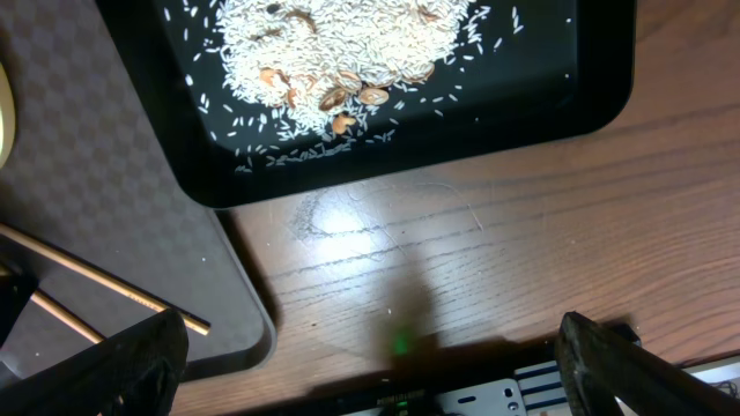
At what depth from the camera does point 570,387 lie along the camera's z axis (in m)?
0.09

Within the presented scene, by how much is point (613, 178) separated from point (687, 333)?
17.4cm

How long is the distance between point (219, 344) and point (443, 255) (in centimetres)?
22.0

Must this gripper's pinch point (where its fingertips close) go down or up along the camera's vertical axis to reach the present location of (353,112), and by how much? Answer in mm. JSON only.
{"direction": "up", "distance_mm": 97}

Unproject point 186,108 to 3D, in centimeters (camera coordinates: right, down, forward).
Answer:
(-12.1, -6.6, 25.1)

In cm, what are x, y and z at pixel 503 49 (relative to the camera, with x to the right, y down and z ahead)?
(8.5, -9.7, 23.2)

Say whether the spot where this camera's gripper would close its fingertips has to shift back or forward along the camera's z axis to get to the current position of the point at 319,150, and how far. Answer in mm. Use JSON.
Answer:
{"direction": "forward", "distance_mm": 168}

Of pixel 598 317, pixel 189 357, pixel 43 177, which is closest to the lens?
pixel 43 177

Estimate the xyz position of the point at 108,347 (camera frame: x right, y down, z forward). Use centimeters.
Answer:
(-5.2, 2.8, 7.5)

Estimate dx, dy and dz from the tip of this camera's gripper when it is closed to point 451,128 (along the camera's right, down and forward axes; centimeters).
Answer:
(5.7, -8.7, 15.8)

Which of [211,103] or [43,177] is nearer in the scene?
[211,103]

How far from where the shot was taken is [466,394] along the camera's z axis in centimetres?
33.1

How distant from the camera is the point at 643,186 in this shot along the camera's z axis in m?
0.27

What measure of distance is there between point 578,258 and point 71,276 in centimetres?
42.1

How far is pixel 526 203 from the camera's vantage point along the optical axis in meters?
0.28

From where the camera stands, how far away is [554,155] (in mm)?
261

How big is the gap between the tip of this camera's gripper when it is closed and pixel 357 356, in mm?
273

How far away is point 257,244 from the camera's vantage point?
300 millimetres

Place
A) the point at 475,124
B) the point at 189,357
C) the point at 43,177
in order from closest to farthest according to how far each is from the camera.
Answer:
the point at 475,124 → the point at 43,177 → the point at 189,357

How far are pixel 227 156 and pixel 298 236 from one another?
3.16 inches

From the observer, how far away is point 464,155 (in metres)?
0.23

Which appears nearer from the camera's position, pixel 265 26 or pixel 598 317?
pixel 265 26

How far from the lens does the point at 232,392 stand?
1.222 feet

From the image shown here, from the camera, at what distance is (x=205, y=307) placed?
0.33 metres

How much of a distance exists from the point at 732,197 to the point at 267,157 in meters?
0.34

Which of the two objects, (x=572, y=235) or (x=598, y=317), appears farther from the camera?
(x=598, y=317)

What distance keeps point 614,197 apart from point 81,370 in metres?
0.31
